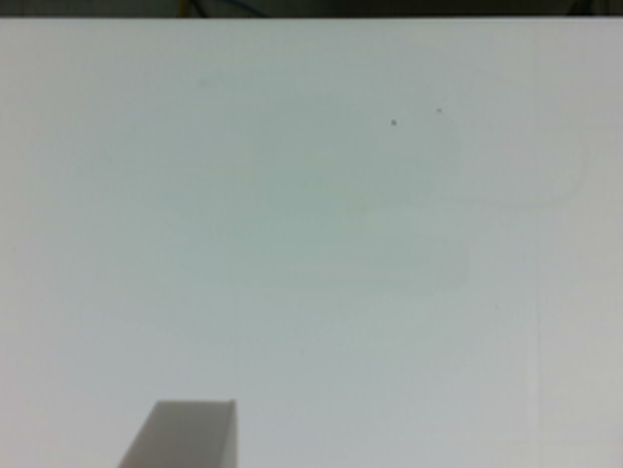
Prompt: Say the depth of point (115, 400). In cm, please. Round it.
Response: About 28 centimeters.

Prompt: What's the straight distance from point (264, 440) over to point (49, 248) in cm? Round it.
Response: About 10 centimeters.

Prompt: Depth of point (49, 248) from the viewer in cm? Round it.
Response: About 27 centimeters.

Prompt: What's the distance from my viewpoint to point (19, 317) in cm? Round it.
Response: About 28 centimeters.

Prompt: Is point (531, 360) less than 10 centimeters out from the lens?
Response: No.

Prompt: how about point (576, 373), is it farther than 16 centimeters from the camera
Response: Yes.

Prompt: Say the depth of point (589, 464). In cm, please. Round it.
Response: About 28 centimeters.

